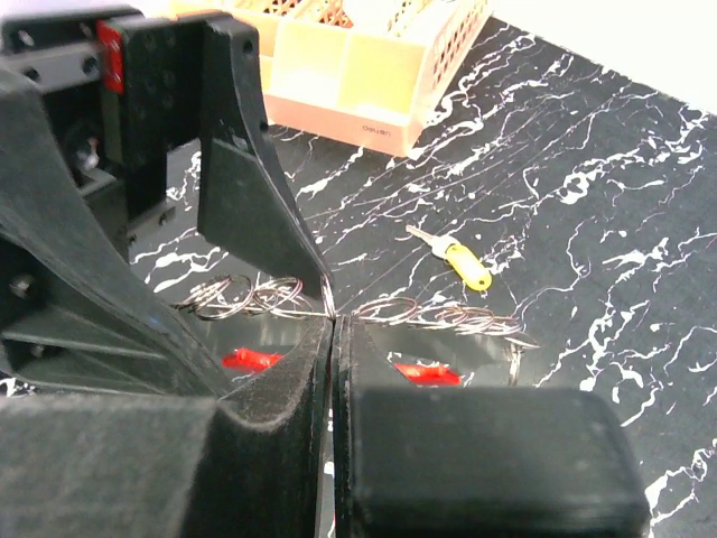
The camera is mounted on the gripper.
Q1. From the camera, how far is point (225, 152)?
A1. roughly 188 millimeters

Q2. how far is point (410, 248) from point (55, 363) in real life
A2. roughly 296 millimeters

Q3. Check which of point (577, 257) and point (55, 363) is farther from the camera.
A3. point (577, 257)

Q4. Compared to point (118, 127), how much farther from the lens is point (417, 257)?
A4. roughly 243 millimeters

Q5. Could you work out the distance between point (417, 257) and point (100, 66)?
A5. roughly 294 millimeters

